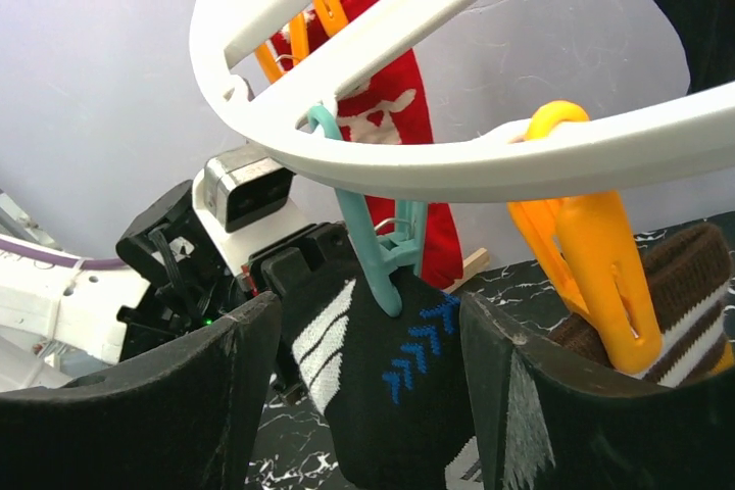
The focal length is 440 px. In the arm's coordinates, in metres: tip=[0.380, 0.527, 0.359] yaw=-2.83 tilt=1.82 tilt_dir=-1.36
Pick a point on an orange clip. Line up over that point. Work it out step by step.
Orange clip: pixel (595, 276)
Where the gripper would land: (399, 364)
Offset right in the picture ≈ 0.068 m
Offset up in the picture ≈ -0.021 m (measured in the arm's xy plane; from this camera angle, the point appears above the landing spot)
Picture right, in the arm's axes = (cos(yaw), sin(yaw)) = (cos(-2.83), sin(-2.83)) = (-0.952, -0.307)
Picture up, in the arm's axes = (-sin(yaw), cos(yaw)) = (0.307, -0.952)
Move = offset right * picture right + offset up * picture up = 0.068 * (-0.952, -0.307) + (-0.021) * (0.307, -0.952) = (-0.071, -0.001) m
New position = tip + move = (0.380, 0.527) + (-0.071, -0.001) = (0.309, 0.526) m
Length of the move = sqrt((-0.071)^2 + (-0.001)^2) = 0.071 m
Already lined up (within 0.02 m)? 0.071 >= 0.02, so no
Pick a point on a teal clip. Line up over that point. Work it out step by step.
Teal clip: pixel (391, 250)
Where the gripper would land: (399, 364)
Offset right in the picture ≈ 0.011 m
Offset up in the picture ≈ 0.018 m
Picture right, in the arm's axes = (cos(yaw), sin(yaw)) = (cos(-2.83), sin(-2.83)) = (-0.952, -0.307)
Picture up, in the arm's axes = (-sin(yaw), cos(yaw)) = (0.307, -0.952)
Move = offset right * picture right + offset up * picture up = 0.011 * (-0.952, -0.307) + 0.018 * (0.307, -0.952) = (-0.005, -0.021) m
New position = tip + move = (0.380, 0.527) + (-0.005, -0.021) = (0.375, 0.506) m
Length of the move = sqrt((-0.005)^2 + (-0.021)^2) = 0.022 m
Already lined up (within 0.02 m)? 0.022 >= 0.02, so no
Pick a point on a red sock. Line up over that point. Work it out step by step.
Red sock: pixel (382, 117)
Where the gripper would land: (399, 364)
Offset right in the picture ≈ 0.007 m (measured in the arm's xy plane; from this camera angle, the point appears left of the landing spot)
Offset up in the picture ≈ 0.178 m
Picture right, in the arm's axes = (cos(yaw), sin(yaw)) = (cos(-2.83), sin(-2.83)) = (-0.952, -0.307)
Picture up, in the arm's axes = (-sin(yaw), cos(yaw)) = (0.307, -0.952)
Move = offset right * picture right + offset up * picture up = 0.007 * (-0.952, -0.307) + 0.178 * (0.307, -0.952) = (0.048, -0.172) m
New position = tip + move = (0.380, 0.527) + (0.048, -0.172) = (0.428, 0.355) m
Length of the move = sqrt(0.048^2 + (-0.172)^2) = 0.179 m
Already lined up (within 0.02 m)? 0.179 >= 0.02, so no
